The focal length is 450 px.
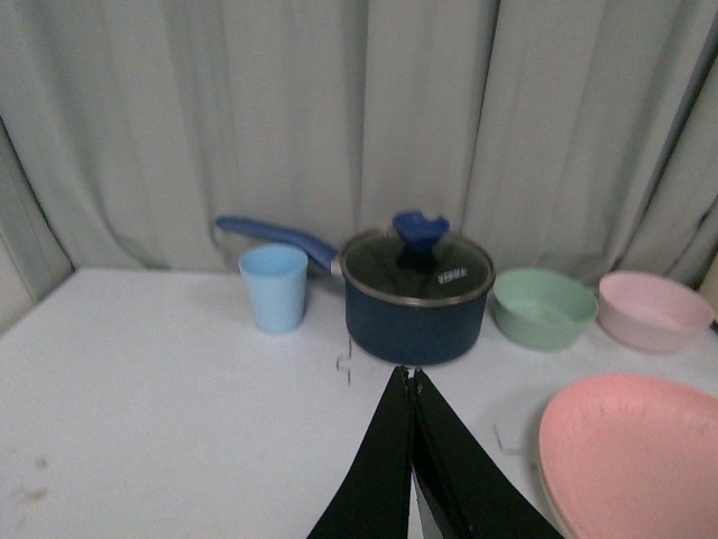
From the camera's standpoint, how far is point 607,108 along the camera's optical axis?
0.49 meters

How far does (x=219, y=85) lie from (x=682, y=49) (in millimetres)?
474

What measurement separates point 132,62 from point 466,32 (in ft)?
1.11

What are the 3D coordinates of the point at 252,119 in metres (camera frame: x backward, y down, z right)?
(-0.488, -0.171, -0.116)

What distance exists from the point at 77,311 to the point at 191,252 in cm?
15.7

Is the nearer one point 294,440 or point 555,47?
point 294,440

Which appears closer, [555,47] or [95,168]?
[555,47]

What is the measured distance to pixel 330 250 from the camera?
1.777ft

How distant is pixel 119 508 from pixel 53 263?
15.56 inches

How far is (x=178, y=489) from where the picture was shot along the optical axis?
35.9 centimetres

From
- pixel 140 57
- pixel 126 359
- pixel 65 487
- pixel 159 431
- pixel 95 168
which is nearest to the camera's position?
pixel 65 487

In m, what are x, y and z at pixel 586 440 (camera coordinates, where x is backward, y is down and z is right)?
(-0.392, 0.145, 0.200)

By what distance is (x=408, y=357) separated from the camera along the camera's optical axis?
18.76 inches

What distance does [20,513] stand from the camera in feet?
1.12

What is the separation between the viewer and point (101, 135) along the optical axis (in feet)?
1.69

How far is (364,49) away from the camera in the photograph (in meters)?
0.46

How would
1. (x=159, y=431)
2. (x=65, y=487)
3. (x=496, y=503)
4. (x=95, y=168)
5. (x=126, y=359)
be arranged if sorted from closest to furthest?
(x=496, y=503) → (x=65, y=487) → (x=159, y=431) → (x=126, y=359) → (x=95, y=168)

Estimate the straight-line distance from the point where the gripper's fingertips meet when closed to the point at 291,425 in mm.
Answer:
344

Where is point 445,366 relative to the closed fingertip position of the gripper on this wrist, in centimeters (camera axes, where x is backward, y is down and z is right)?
(-39.1, 7.8, 8.7)

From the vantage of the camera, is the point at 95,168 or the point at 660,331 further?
the point at 95,168

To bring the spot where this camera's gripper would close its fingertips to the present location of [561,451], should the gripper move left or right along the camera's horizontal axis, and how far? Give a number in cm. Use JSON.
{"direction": "right", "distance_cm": 16.2}

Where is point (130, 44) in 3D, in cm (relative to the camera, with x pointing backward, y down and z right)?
(-44.7, -23.3, -23.0)

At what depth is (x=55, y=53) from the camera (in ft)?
1.52

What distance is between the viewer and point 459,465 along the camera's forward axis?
0.230ft

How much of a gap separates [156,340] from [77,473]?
172mm

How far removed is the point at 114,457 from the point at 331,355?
22.7cm

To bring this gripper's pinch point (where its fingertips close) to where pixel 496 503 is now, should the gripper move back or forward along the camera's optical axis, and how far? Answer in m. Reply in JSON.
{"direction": "back", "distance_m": 0.038}
